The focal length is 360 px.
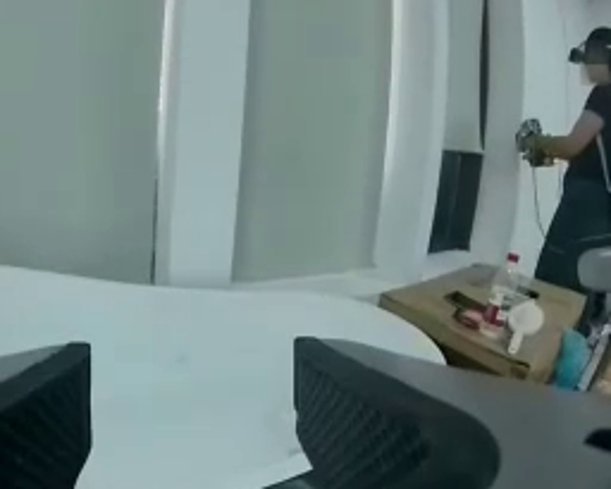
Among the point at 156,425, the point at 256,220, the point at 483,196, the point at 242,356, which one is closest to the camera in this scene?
the point at 156,425

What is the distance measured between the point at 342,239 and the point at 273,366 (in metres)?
0.671

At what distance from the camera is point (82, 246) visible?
0.988 meters

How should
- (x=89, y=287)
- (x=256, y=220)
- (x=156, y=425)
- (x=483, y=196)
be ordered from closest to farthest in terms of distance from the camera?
(x=89, y=287) < (x=156, y=425) < (x=256, y=220) < (x=483, y=196)

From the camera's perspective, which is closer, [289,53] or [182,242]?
[182,242]

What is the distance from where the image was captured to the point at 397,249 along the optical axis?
1679mm

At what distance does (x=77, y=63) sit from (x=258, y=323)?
3.210ft

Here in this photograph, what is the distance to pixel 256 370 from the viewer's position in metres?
1.149

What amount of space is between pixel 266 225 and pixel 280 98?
478 mm

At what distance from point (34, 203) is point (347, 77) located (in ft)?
4.131

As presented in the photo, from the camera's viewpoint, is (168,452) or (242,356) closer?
(168,452)

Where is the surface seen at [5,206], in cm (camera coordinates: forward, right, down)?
(81.1, -86.1, -7.9)

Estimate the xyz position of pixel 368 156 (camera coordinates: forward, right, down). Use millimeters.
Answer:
(1584, 284, -375)

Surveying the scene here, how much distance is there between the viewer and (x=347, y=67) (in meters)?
1.387

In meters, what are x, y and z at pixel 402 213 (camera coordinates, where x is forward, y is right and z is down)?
(1.638, 0.426, -0.129)

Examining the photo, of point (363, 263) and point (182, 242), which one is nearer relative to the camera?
point (182, 242)

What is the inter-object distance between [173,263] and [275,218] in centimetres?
48.3

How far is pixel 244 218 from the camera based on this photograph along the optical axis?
4.303ft

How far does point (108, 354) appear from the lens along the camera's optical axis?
35.31 inches

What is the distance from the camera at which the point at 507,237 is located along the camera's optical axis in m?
2.177

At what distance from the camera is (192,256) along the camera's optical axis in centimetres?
106.1

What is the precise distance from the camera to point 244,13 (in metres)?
0.931

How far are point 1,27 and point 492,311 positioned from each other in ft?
5.280
